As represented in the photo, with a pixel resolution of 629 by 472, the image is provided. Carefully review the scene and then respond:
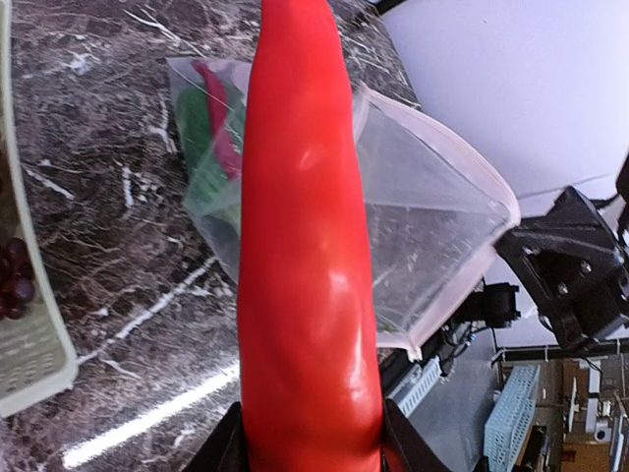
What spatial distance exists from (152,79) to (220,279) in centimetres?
22.5

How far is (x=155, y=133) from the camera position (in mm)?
302

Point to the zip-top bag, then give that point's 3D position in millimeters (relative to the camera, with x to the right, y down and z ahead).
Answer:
(423, 226), at (66, -6, 182)

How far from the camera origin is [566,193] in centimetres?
18.6

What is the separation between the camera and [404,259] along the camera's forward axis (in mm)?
199

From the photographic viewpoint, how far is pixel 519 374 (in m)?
0.791

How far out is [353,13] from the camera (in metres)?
0.623

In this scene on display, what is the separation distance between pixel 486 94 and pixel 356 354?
0.826 m

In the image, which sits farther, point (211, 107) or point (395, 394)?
point (395, 394)

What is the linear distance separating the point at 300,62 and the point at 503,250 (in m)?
0.149

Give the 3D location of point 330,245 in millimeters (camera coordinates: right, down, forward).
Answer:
(5, 2, 67)

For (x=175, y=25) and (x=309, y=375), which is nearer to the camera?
(x=309, y=375)

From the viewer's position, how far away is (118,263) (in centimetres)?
26.1

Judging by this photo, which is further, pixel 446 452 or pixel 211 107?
pixel 446 452

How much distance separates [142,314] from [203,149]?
0.174 m

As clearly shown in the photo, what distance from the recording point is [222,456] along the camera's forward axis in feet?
0.206

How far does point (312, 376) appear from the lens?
66 millimetres

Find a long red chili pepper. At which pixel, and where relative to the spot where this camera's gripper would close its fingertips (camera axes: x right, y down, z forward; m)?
(305,246), offset (-0.003, -0.052, -0.026)

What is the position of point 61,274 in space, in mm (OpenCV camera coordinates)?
(-201, 31, 225)
